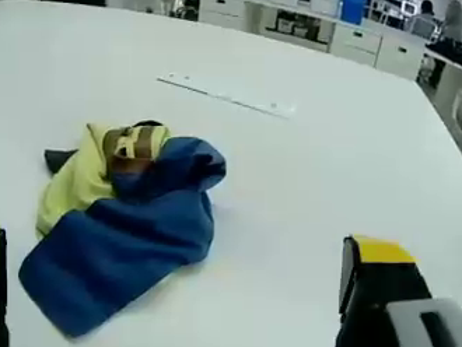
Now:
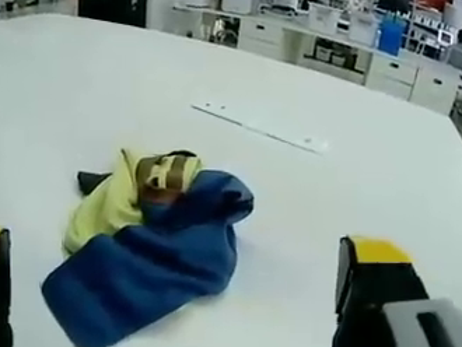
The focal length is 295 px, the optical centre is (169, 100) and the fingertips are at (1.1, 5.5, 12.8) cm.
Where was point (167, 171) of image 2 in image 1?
[134, 141]
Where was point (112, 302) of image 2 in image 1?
[92, 281]
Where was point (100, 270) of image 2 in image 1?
[75, 248]
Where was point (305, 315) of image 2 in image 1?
[289, 276]
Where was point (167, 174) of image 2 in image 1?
[134, 144]
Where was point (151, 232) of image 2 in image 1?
[124, 204]
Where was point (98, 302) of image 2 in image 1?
[78, 282]
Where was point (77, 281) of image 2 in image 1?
[54, 263]
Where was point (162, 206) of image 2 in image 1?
[133, 176]
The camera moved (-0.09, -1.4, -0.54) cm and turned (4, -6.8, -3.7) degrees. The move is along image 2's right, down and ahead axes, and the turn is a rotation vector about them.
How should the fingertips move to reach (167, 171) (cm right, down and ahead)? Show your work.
In image 1: (134, 141)
Lens distortion: too large to triangulate
Estimated depth ≈ 33.9 cm
Right of the camera ≈ -0.2 cm
Down from the camera ≈ 8.4 cm
From the fingertips = (right, down, depth) - fingertips = (-0.2, 8.4, 33.9) - (1.1, 5.5, 12.8) = (-1.3, 2.9, 21.1) cm
Between the fingers? no
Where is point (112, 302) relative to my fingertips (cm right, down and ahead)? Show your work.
In image 1: (92, 281)
Lens distortion: too large to triangulate
Estimated depth ≈ 20.7 cm
Right of the camera ≈ -4.9 cm
Down from the camera ≈ 17.5 cm
From the fingertips = (right, down, depth) - fingertips = (-4.9, 17.5, 20.7) - (1.1, 5.5, 12.8) = (-6.0, 12.0, 7.9) cm
Between the fingers? no
